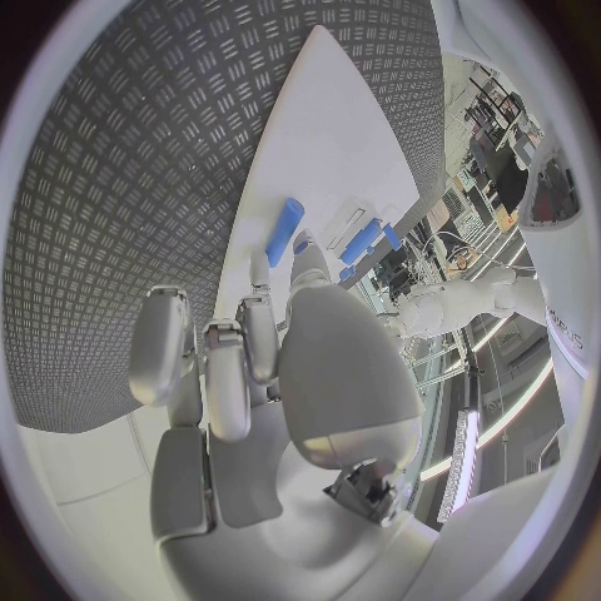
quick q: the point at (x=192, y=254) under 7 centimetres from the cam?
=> nope
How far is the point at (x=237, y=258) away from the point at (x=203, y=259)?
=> 2.7 centimetres
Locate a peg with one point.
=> (x=284, y=231)
